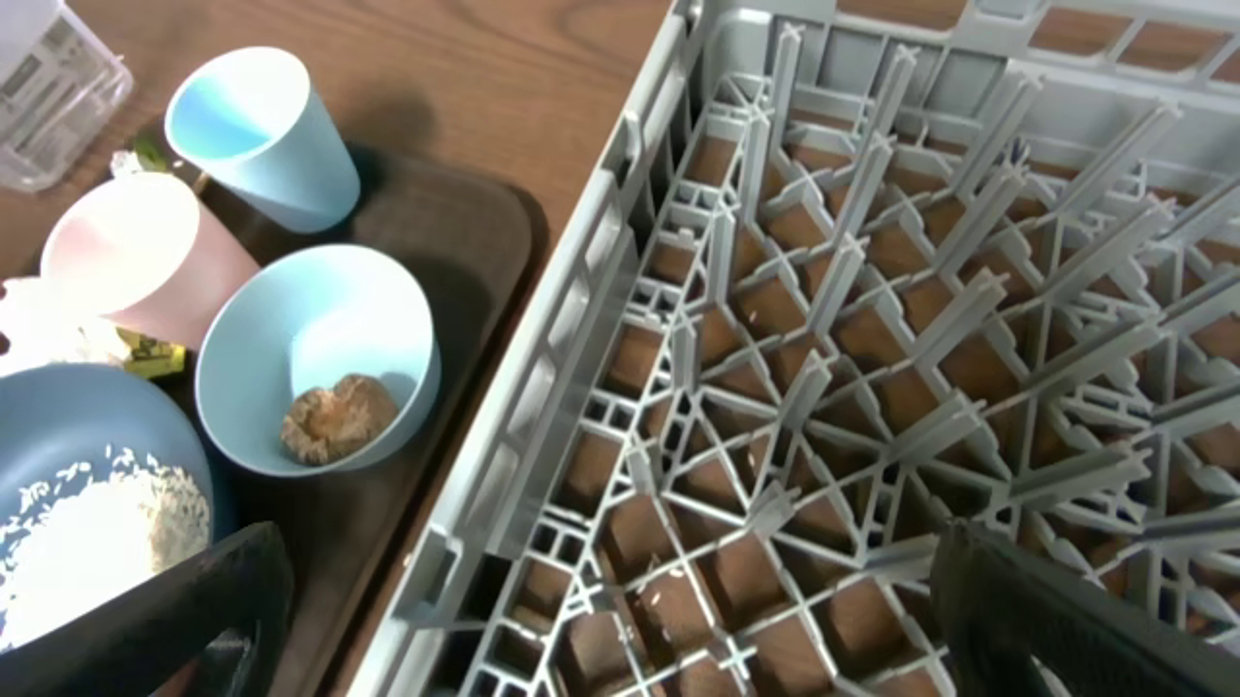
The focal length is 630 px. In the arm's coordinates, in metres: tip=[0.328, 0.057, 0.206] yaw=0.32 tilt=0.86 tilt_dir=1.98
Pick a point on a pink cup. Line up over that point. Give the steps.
Pink cup: at (148, 264)
Where the gripper would land: (663, 612)
Offset right in the picture ≈ -0.242 m
Offset up in the picture ≈ 0.152 m
Picture right, in the arm's axes = (cos(yaw), sin(yaw)) = (cos(0.32), sin(0.32)) = (0.949, 0.315)
Picture up, in the arm's axes = (-sin(yaw), cos(yaw)) = (-0.315, 0.949)
Move = offset right · picture right + offset up · picture up = -0.242 · (0.949, 0.315) + 0.152 · (-0.315, 0.949) = (-0.278, 0.068) m
New position = tip + move = (0.328, 0.057) + (-0.278, 0.068) = (0.050, 0.125) m
Length of the move = √((-0.278)² + 0.068²) = 0.286 m
Lined up already (within 0.02 m)? 0.286 ≥ 0.02, so no
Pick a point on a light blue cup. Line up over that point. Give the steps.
Light blue cup: at (247, 122)
Where the gripper would land: (663, 612)
Offset right in the picture ≈ -0.228 m
Offset up in the picture ≈ 0.254 m
Picture right, in the arm's axes = (cos(yaw), sin(yaw)) = (cos(0.32), sin(0.32)) = (0.949, 0.315)
Picture up, in the arm's axes = (-sin(yaw), cos(yaw)) = (-0.315, 0.949)
Move = offset right · picture right + offset up · picture up = -0.228 · (0.949, 0.315) + 0.254 · (-0.315, 0.949) = (-0.296, 0.169) m
New position = tip + move = (0.328, 0.057) + (-0.296, 0.169) = (0.032, 0.226) m
Length of the move = √((-0.296)² + 0.169²) = 0.341 m
Lined up already (within 0.02 m)? 0.341 ≥ 0.02, so no
